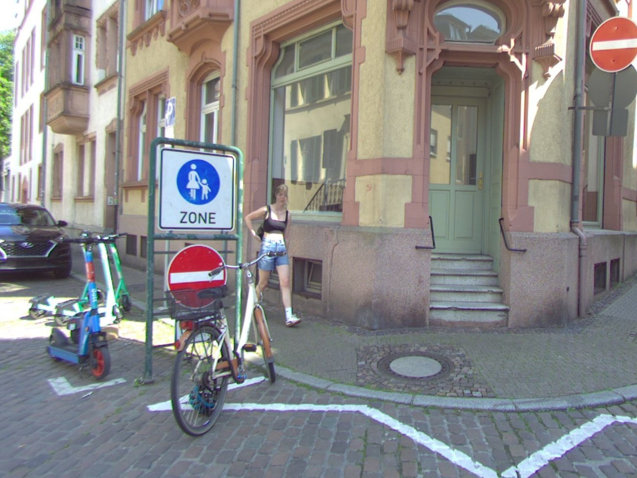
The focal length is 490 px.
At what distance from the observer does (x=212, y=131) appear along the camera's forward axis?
10128 mm

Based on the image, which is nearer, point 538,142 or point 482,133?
point 538,142

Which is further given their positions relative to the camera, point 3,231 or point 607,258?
point 3,231

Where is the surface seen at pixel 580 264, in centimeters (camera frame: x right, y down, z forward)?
(340, 32, 603)

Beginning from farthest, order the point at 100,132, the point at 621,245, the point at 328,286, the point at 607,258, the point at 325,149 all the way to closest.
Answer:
the point at 100,132 → the point at 325,149 → the point at 621,245 → the point at 607,258 → the point at 328,286

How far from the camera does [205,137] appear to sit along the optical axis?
10344 millimetres

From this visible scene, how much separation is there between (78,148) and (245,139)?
11935 millimetres

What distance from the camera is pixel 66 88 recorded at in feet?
52.5

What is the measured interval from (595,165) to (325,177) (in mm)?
5211

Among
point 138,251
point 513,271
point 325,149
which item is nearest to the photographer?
point 513,271

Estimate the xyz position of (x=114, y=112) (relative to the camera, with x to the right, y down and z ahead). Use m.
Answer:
(-5.74, -3.47, 14.21)

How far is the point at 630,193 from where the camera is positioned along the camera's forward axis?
897cm

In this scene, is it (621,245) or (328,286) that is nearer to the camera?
(328,286)

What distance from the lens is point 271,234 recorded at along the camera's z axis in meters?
6.43

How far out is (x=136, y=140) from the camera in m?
13.3

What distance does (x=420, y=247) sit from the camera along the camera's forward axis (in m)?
5.69

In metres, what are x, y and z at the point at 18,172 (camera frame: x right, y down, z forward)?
(-17.73, -3.86, 30.42)

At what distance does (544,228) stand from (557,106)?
4.77 feet

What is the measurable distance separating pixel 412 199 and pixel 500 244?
140 cm

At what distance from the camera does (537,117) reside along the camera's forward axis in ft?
18.7

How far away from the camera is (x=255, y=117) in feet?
27.1

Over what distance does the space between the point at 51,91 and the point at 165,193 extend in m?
15.0

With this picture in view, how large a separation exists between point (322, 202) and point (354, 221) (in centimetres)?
329
